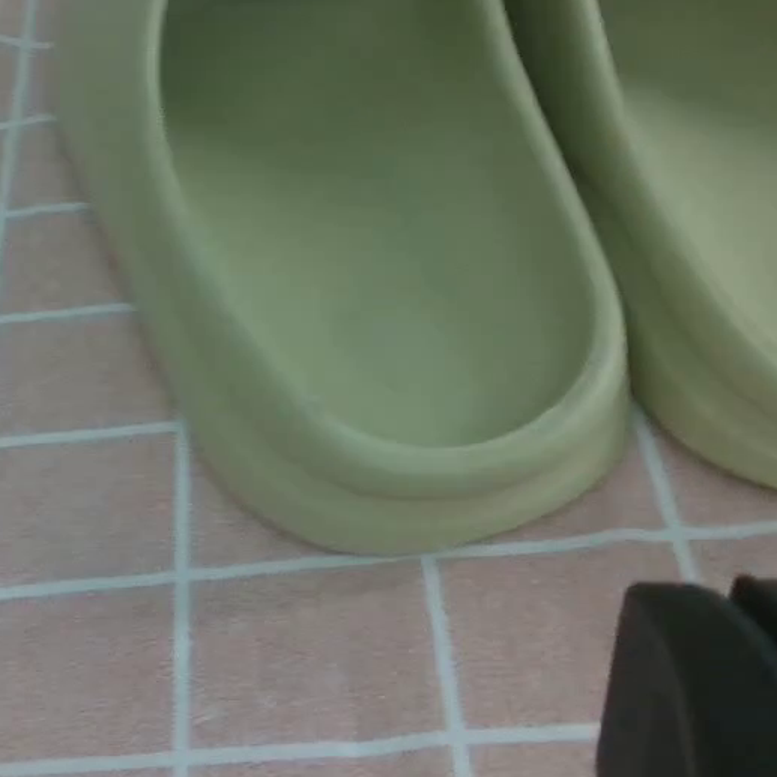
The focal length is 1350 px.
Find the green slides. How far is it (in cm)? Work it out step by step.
Location: (377, 200)
Edge pixels: (120, 273), (546, 124)
Span in pixels = √((546 - 120)² + (273 - 124)²) = 451 px
Physical span ≈ 9.9 cm
Distance from the camera = focal length × physical span / span in pixels = 1350 × 9.9 / 451 = 29.6 cm
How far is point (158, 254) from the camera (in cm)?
28.9
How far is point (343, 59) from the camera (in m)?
0.360
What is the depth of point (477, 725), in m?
0.240
